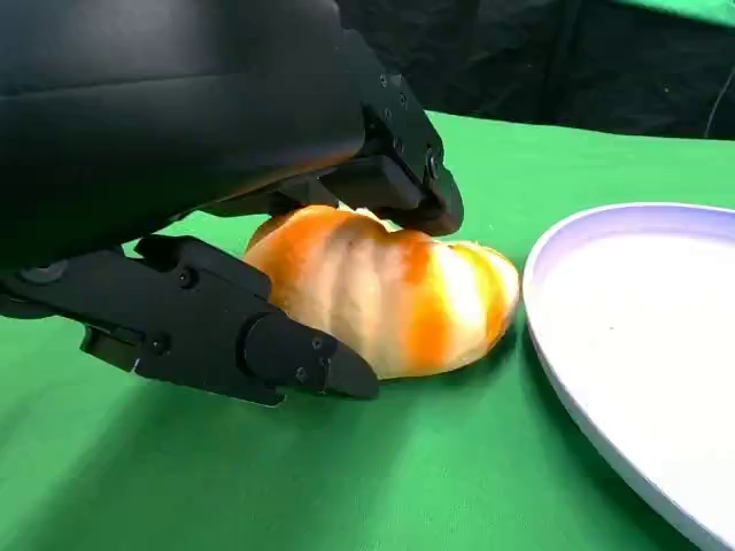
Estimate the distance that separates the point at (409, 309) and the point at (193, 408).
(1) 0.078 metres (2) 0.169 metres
1
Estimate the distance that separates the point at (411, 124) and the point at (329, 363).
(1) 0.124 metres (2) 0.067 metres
2
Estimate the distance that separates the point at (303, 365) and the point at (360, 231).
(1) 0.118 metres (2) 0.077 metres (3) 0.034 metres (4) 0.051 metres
4
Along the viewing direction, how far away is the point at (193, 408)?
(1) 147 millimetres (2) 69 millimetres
1
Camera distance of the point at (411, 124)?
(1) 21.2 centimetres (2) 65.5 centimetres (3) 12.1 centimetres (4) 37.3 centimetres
3
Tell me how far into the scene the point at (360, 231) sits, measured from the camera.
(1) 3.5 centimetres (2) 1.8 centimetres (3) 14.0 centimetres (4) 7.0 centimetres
3
